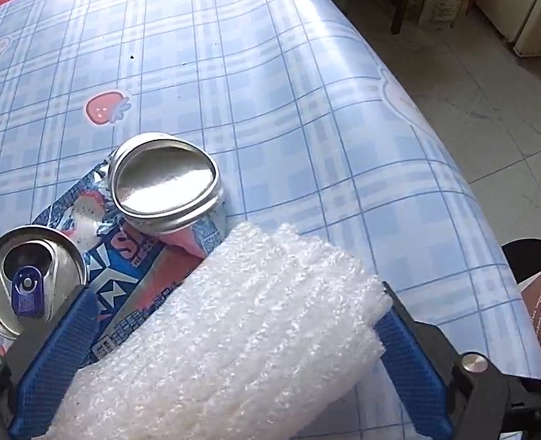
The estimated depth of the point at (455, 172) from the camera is 157 mm.
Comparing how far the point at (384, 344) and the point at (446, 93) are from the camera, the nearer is the point at (384, 344).
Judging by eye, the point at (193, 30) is 217 mm from the camera.
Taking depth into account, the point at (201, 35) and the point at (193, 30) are 9 mm apart.
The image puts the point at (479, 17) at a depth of 1193 mm.
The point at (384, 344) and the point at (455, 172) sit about 96 mm from each other.
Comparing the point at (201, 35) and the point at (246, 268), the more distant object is the point at (201, 35).
